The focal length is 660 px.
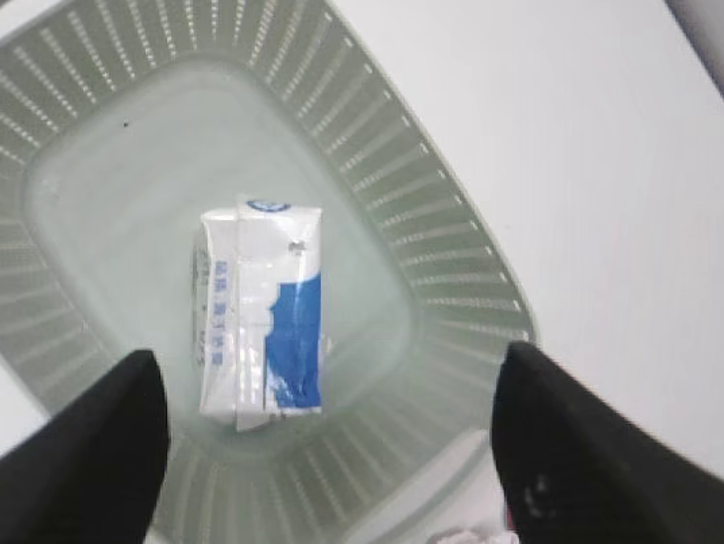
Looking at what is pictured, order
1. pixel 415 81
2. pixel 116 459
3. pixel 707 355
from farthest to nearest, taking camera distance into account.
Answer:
pixel 707 355 → pixel 415 81 → pixel 116 459

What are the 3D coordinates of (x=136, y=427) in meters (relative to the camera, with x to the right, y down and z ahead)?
(-0.035, 0.024, 0.102)

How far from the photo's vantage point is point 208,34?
0.285 m

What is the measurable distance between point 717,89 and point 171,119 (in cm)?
29.4

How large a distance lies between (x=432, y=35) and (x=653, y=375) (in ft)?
0.700

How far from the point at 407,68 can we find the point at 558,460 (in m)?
0.270

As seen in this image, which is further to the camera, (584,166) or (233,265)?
(584,166)

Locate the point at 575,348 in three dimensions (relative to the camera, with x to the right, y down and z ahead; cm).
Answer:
(11.1, 4.0, 35.1)

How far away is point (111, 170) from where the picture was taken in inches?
11.70

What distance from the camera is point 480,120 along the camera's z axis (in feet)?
1.117

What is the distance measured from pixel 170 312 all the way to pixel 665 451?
25.2 centimetres

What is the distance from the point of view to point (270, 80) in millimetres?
297

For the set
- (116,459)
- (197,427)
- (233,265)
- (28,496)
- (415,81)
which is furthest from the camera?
(415,81)

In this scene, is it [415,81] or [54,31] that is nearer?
[54,31]

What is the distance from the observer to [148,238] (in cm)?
30.1

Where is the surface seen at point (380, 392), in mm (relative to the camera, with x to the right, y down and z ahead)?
(9, 58, 320)

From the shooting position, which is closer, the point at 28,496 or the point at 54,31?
the point at 28,496

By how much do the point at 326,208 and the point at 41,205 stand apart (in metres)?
0.128

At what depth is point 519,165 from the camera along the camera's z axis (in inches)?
13.56

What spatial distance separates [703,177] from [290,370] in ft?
0.897

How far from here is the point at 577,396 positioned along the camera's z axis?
100 mm

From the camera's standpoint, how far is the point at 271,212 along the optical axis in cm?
21.5

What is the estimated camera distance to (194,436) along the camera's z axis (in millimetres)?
306
